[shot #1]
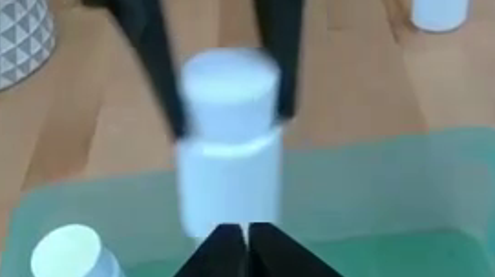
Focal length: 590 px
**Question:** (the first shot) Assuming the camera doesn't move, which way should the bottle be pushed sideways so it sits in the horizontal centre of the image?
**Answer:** right

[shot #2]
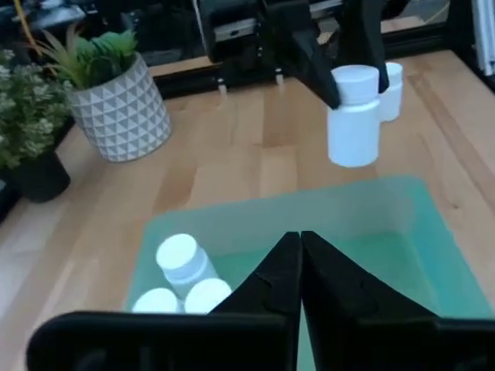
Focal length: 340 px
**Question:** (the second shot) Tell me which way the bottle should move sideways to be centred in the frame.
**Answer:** left

